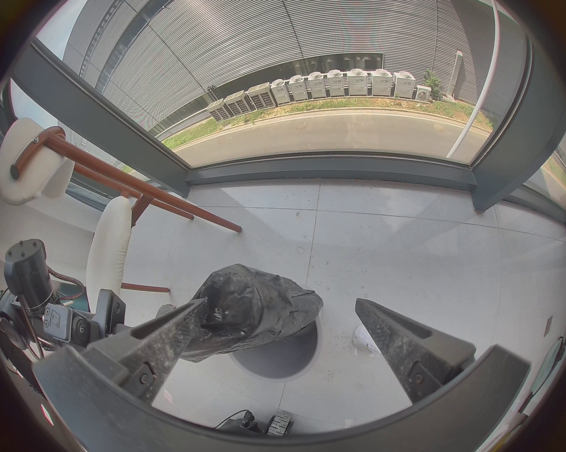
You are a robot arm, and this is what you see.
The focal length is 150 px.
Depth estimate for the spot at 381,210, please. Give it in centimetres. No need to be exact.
49 cm
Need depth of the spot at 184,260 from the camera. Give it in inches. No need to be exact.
28 in
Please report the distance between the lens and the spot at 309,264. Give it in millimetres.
521 mm
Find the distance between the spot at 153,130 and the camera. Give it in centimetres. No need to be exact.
53 cm
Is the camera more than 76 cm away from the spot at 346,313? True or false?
false
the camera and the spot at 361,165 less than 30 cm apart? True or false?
false
